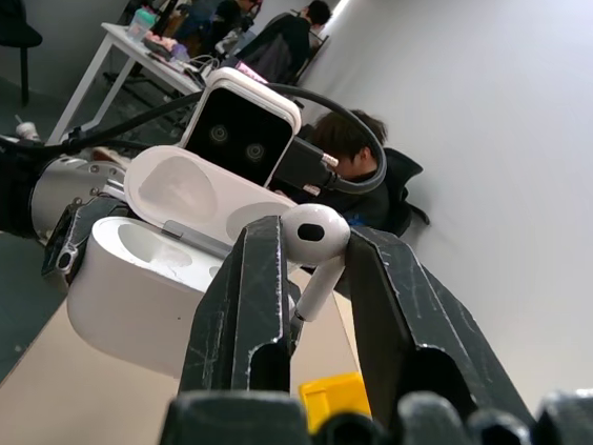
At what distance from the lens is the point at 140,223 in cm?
12.6

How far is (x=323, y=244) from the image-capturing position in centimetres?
10.0

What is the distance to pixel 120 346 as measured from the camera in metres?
0.103

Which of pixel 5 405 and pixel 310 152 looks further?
pixel 5 405

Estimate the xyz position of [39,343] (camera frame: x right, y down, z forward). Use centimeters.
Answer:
(-19.1, 9.0, 30.3)

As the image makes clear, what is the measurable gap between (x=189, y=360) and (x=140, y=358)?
0.174ft

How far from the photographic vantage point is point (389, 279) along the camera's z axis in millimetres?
72

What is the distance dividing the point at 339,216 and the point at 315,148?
0.334ft

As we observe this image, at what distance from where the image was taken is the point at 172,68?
171.7 centimetres

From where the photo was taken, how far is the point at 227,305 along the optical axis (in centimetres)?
6.5

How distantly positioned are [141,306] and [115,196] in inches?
2.18

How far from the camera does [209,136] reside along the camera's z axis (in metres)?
0.179

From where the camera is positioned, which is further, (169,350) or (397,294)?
(169,350)

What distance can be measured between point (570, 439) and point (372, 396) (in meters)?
0.035

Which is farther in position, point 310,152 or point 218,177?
point 310,152

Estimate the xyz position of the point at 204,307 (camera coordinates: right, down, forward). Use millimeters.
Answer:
(-15, 14, 67)

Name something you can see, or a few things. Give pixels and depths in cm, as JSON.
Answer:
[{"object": "earbud", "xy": [312, 240], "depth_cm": 10.0}]

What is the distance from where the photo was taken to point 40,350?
30.0cm
